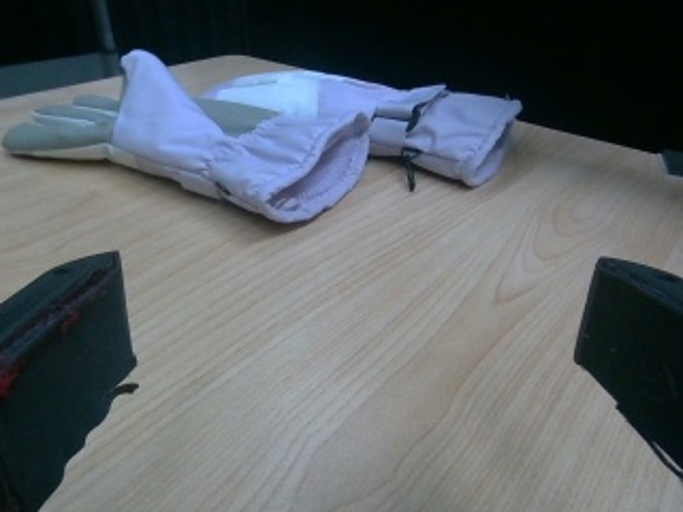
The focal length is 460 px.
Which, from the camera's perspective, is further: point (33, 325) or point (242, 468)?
point (242, 468)

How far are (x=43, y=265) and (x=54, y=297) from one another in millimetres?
175

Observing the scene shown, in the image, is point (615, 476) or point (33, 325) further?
point (615, 476)

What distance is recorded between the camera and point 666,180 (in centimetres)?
32.3

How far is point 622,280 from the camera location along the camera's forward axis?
0.268 feet

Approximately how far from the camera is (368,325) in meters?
0.193

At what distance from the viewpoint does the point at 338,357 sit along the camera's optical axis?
0.177m

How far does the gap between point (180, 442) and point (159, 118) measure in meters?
0.204

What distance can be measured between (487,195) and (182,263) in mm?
189

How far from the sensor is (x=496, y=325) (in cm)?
19.8

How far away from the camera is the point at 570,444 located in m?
0.153

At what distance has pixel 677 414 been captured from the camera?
72mm

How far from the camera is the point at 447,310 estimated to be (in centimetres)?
20.4

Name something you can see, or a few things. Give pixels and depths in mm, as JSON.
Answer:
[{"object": "gloves", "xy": [210, 139], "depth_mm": 264}]

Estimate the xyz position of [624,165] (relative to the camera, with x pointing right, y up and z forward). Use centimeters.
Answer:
(20.0, 6.5, 34.2)

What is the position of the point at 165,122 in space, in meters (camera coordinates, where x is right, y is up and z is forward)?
(-0.107, 0.081, 0.272)

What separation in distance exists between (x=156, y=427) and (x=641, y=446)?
0.156 m
